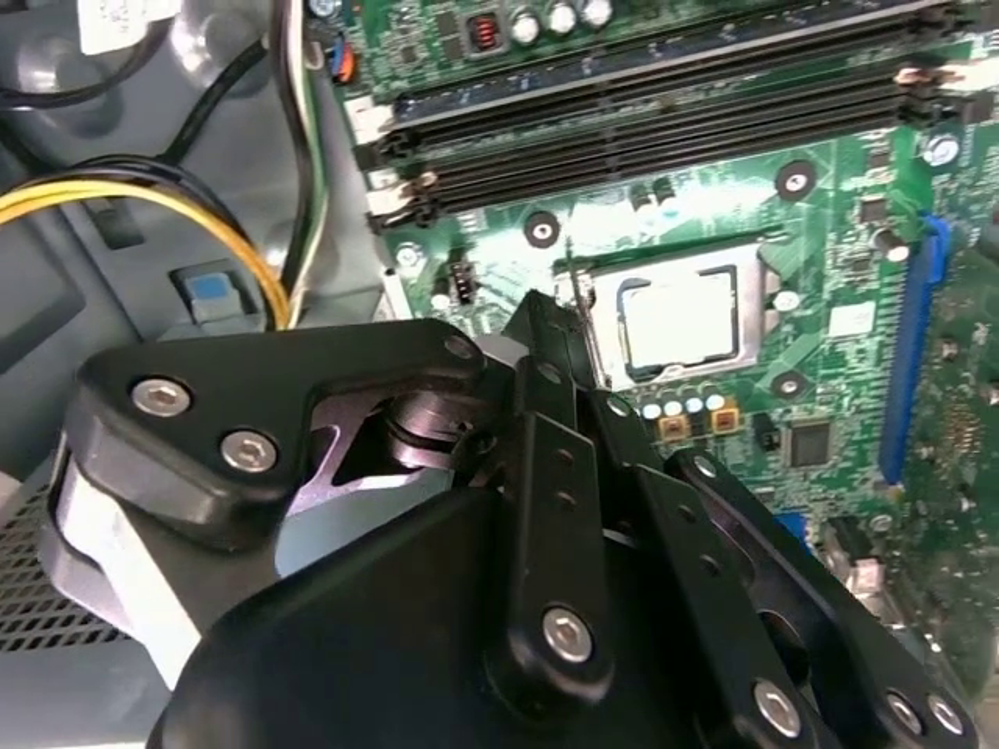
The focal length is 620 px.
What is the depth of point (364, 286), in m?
0.218
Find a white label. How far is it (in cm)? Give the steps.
Pixel: (851, 319)
Endpoints: (830, 322), (874, 317)
Apparent size = sqrt((874 - 830)**2 + (322 - 317)**2) = 44 px
Actual size ~ 1.5 cm
Distance from the camera = focal length * actual size / apparent size = 620 * 1.5 / 44 = 21.1 cm
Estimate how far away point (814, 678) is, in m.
0.088
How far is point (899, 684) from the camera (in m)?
0.082
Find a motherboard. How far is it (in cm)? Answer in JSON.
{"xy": [751, 186], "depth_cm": 18.2}
